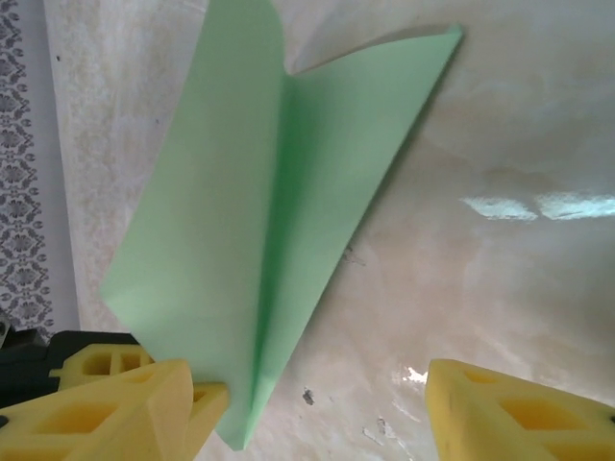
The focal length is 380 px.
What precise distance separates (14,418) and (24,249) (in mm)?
720

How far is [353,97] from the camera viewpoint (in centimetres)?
14.6

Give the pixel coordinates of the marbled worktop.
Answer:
[500, 288]

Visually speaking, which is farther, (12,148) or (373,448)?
(12,148)

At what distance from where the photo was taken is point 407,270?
13.7 centimetres

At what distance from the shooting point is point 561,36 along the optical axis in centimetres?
9.5

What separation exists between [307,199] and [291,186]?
0.034 feet

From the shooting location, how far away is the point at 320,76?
0.16 meters

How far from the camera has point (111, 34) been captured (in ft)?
1.21

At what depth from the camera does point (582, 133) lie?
0.308 feet

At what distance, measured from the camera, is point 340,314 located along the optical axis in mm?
165

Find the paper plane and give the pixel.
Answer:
(239,239)

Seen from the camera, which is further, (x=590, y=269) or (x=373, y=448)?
(x=373, y=448)

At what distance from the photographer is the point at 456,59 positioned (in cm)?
11.6

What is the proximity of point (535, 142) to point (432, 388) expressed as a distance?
7.1cm

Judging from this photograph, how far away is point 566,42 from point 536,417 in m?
0.09

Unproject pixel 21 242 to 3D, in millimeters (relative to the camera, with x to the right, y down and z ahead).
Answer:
(-487, 14, 635)

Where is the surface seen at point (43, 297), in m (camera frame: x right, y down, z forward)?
(-0.463, 0.110, 0.655)

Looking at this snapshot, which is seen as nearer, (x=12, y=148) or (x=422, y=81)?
(x=422, y=81)
